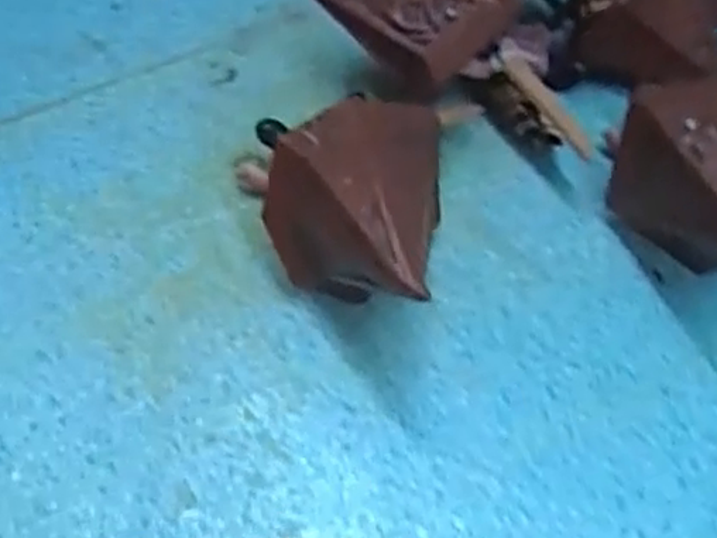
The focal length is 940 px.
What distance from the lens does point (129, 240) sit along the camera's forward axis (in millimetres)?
322

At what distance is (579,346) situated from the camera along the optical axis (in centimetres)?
30.4

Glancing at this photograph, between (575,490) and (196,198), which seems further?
(196,198)

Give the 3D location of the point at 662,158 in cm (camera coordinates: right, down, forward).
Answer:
(9.6, -3.5, 30.0)

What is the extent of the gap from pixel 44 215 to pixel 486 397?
165 mm

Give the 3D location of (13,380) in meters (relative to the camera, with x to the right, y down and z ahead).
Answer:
(-0.108, 0.035, 0.290)

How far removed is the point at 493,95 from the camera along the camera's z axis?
0.351 meters

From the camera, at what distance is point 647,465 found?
0.926 feet

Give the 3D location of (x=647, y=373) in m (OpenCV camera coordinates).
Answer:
(0.091, 0.033, 0.301)

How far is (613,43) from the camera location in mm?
354

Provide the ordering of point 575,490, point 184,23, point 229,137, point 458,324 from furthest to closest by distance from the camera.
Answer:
point 184,23 > point 229,137 > point 458,324 > point 575,490

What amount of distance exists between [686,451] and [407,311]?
3.74 inches

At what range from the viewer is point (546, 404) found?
0.964 feet

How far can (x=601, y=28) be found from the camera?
35.2cm

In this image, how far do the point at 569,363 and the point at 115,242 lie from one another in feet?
0.517

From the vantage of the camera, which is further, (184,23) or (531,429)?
(184,23)

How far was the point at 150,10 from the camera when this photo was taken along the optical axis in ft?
1.294

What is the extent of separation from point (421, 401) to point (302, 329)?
0.150ft

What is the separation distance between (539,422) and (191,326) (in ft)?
0.374

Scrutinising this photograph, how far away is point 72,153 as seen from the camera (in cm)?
34.5

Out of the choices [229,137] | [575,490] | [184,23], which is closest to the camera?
[575,490]

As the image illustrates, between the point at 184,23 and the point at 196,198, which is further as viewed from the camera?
the point at 184,23

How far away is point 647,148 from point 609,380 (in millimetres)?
75
